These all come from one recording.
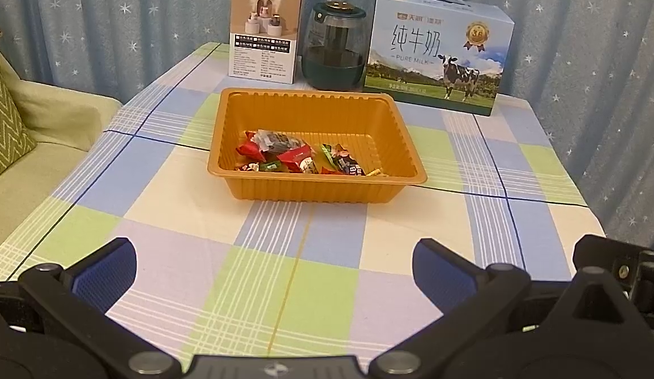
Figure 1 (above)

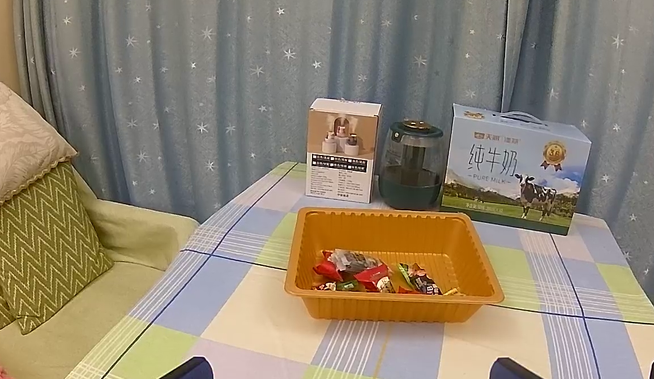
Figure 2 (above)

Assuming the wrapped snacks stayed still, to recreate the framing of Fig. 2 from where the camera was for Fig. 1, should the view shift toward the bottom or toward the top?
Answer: toward the top
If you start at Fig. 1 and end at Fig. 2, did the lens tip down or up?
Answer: up
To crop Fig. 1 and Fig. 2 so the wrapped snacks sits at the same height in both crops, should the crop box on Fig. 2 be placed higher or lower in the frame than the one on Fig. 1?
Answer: lower
